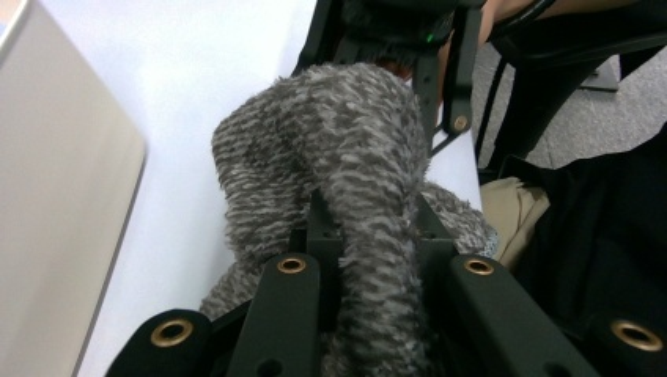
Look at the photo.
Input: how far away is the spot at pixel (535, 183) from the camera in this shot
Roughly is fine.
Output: Roughly 43 centimetres from the viewpoint.
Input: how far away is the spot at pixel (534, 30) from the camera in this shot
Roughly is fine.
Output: Roughly 35 centimetres from the viewpoint.
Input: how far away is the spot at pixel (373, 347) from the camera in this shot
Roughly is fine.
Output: Roughly 7 centimetres from the viewpoint.
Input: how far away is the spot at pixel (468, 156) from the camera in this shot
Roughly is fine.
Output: Roughly 31 centimetres from the viewpoint.
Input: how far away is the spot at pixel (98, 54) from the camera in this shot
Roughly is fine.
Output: Roughly 35 centimetres from the viewpoint.
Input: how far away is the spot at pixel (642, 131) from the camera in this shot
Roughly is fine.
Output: Roughly 115 centimetres from the viewpoint.
